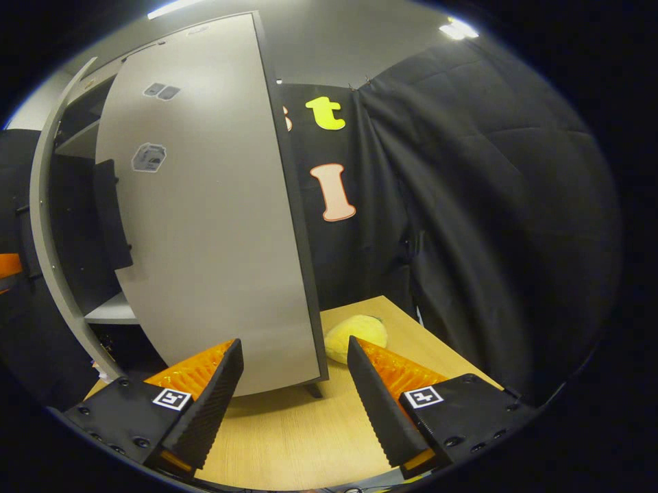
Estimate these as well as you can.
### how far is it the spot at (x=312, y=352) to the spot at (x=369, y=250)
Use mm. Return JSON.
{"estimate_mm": 825}

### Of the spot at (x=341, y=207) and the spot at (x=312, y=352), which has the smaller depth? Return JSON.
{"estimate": "spot at (x=312, y=352)"}

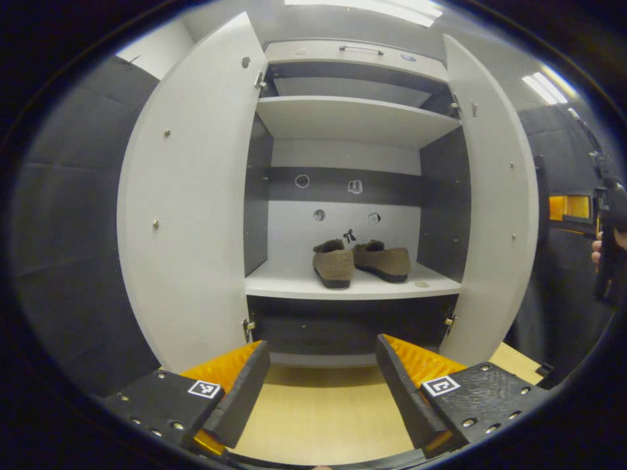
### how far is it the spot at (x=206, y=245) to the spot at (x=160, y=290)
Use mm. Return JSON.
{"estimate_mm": 109}

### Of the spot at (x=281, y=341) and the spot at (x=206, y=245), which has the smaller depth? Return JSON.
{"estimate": "spot at (x=206, y=245)"}

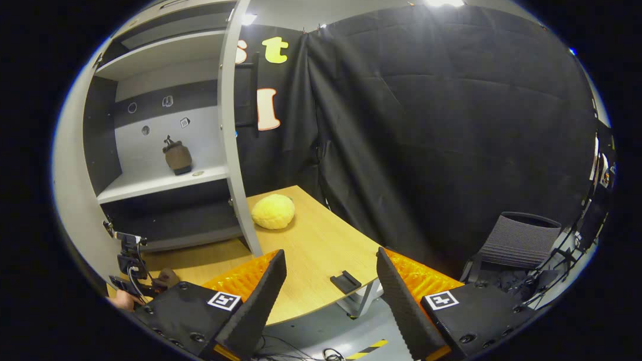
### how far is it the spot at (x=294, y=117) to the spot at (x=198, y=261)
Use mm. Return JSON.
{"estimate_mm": 1107}

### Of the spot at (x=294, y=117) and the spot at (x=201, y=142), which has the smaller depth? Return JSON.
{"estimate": "spot at (x=201, y=142)"}

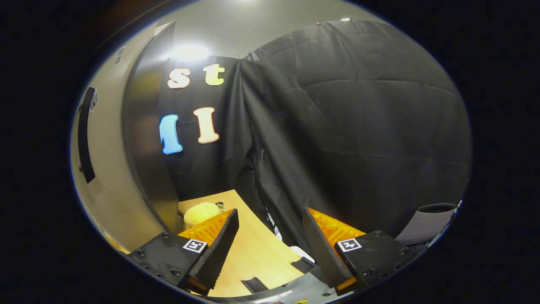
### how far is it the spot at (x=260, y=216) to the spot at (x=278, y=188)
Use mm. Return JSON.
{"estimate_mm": 434}

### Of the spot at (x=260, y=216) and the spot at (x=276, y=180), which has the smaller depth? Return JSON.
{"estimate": "spot at (x=276, y=180)"}

